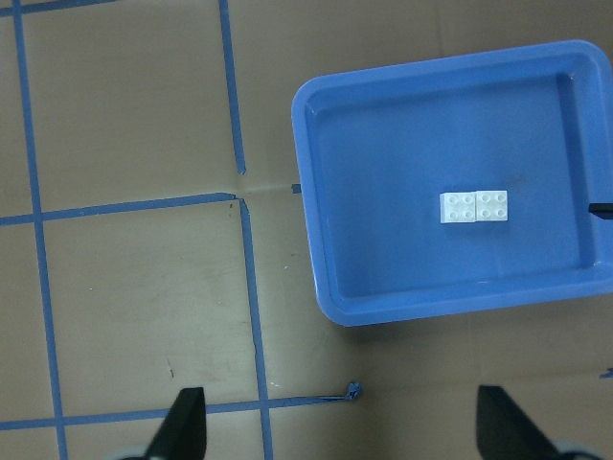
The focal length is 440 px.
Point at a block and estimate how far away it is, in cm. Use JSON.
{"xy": [456, 205], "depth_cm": 47.4}
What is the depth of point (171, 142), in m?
0.508
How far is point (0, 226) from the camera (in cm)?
51.7
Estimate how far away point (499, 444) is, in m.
0.128
